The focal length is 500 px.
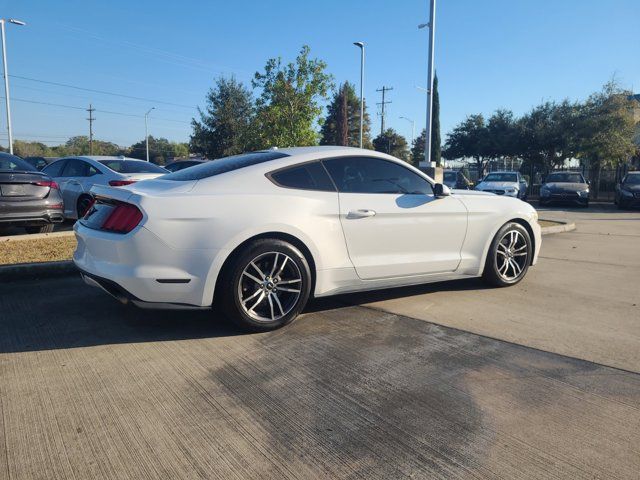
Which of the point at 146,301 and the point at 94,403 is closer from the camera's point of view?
the point at 94,403

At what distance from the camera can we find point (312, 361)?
3.49m

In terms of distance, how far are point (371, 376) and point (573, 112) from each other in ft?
101

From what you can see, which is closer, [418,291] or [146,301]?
[146,301]

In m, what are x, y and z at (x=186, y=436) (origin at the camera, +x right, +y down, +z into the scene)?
(-0.67, 0.99, 2.53)

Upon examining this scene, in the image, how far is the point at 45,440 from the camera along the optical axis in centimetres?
249

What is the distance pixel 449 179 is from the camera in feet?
82.0

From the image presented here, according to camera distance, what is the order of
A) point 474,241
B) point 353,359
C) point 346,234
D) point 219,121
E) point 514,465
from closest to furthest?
point 514,465 < point 353,359 < point 346,234 < point 474,241 < point 219,121

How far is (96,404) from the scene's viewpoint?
2.85 metres

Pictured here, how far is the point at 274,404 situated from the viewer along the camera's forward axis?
286 cm

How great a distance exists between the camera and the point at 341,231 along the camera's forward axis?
4328 millimetres

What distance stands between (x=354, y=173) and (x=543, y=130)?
106ft

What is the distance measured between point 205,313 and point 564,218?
1364 centimetres

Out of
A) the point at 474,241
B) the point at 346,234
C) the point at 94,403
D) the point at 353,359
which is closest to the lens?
the point at 94,403

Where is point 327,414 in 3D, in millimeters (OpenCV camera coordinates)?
(41, 958, 2754)

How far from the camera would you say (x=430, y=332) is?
13.4 ft

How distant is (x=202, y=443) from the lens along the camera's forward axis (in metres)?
2.47

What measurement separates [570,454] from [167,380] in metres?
2.30

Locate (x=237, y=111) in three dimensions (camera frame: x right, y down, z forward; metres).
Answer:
(-5.71, -8.90, 34.72)

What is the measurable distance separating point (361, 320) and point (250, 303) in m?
1.03

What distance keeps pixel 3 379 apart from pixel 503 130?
40591 mm

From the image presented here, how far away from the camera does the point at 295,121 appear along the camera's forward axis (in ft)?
71.9

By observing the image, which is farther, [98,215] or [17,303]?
[17,303]
